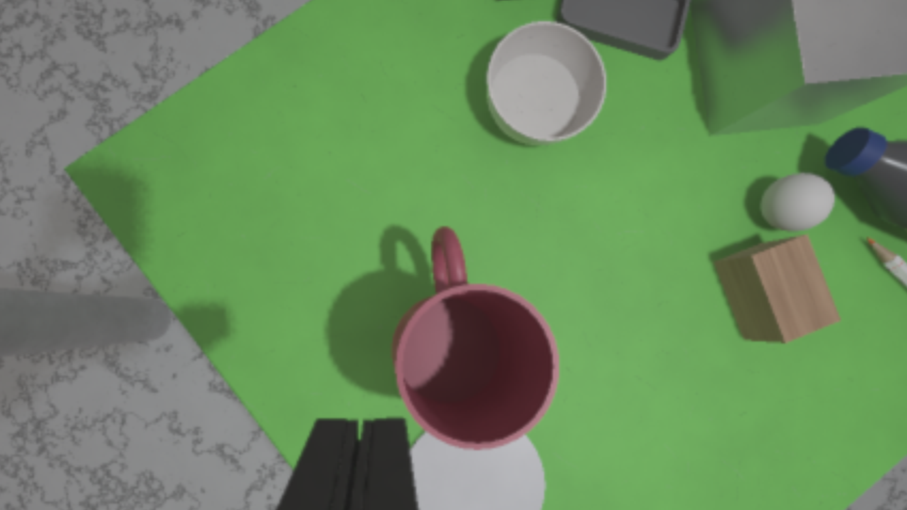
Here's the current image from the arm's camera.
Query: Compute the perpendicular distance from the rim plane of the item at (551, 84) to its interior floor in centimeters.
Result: 2.5 cm
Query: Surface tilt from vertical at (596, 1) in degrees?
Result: 90 deg
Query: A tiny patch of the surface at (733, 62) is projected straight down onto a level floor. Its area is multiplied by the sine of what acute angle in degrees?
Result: 0 deg
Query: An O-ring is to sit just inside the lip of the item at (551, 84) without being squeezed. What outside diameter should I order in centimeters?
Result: 7.7 cm
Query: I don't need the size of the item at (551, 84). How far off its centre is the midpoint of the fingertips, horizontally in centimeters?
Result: 21.6 cm
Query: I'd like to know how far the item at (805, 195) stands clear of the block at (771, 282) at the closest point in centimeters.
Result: 0.6 cm
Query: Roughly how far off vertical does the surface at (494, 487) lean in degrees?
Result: 90 deg
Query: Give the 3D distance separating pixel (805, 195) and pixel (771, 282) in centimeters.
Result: 6.3 cm
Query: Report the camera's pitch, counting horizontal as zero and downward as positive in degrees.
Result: 79 deg
